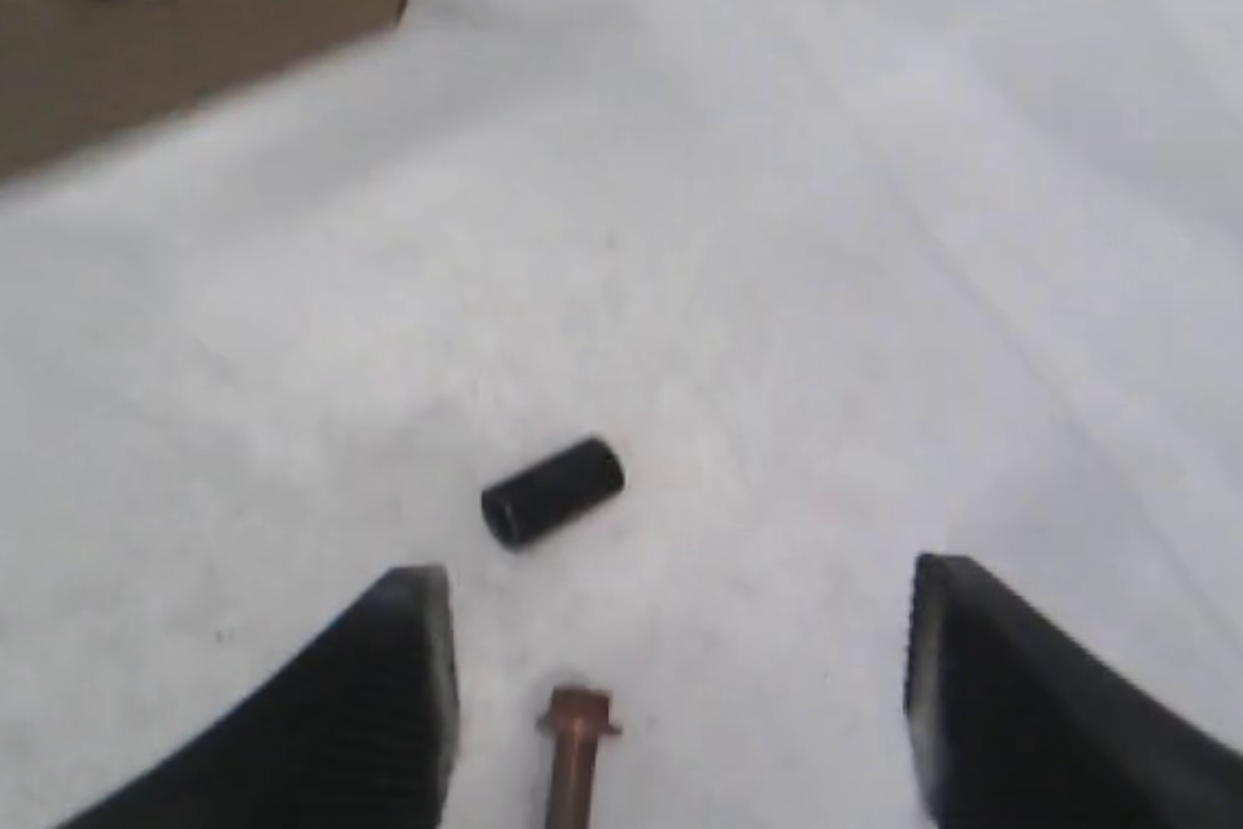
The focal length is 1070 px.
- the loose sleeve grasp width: 0.019 m
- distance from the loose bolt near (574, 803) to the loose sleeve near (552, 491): 0.079 m
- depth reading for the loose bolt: 0.260 m
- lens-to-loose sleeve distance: 0.296 m
